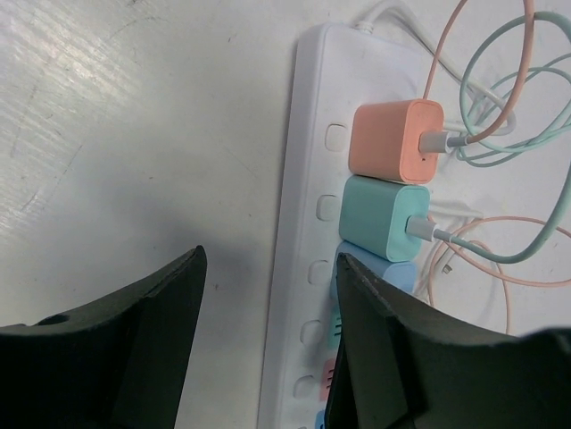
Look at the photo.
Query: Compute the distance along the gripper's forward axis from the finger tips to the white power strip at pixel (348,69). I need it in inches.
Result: Approximately 4.5in.
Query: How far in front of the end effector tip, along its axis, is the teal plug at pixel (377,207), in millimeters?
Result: Roughly 45mm ahead of the tips.
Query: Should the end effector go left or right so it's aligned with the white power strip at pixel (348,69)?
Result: Right, I think.
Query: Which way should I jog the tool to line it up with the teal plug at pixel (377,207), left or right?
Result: I'd say right.
